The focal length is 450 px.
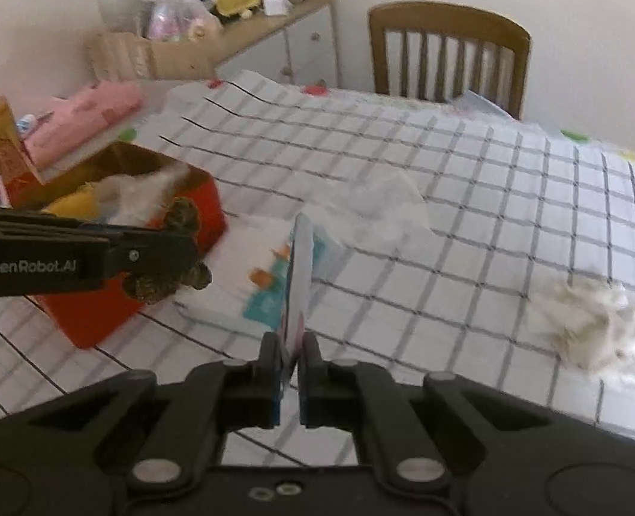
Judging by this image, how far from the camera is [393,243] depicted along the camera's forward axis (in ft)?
1.269

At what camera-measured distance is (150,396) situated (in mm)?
81

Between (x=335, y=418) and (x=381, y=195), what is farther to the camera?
(x=381, y=195)

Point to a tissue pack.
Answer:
[264, 285]

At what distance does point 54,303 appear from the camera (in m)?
0.287

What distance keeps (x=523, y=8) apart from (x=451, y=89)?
12.18 inches

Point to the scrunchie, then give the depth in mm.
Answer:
(168, 285), 217 mm

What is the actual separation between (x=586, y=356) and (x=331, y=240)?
0.749 ft

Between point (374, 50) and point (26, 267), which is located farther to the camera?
point (374, 50)

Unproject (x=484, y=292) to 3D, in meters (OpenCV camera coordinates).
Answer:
(0.133, 0.028, 0.338)

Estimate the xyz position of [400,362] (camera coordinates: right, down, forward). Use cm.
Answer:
(5.8, 7.2, 29.9)

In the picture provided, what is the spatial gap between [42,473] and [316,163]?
18.40 inches

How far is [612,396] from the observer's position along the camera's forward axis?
25.3cm

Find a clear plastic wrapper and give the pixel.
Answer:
[378,213]

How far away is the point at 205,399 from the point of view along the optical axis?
0.080 metres

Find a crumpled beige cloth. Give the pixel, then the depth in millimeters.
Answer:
[594, 327], 263 millimeters

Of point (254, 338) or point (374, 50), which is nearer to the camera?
point (254, 338)

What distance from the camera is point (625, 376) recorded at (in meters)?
0.253

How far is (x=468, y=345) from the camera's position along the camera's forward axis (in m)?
0.303

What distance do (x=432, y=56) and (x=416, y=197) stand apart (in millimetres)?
860

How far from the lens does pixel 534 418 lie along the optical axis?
0.072m
